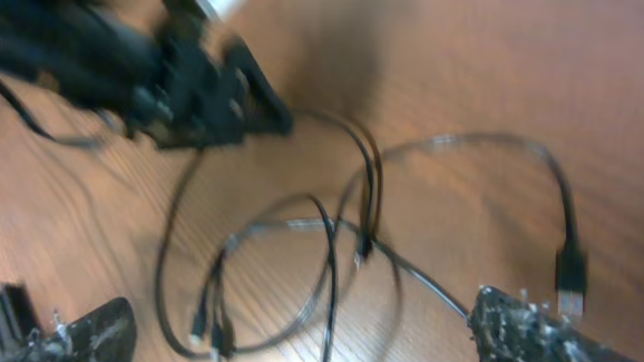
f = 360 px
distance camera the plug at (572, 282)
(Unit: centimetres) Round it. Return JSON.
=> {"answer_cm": 23}
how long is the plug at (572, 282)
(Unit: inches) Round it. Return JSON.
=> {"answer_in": 2}
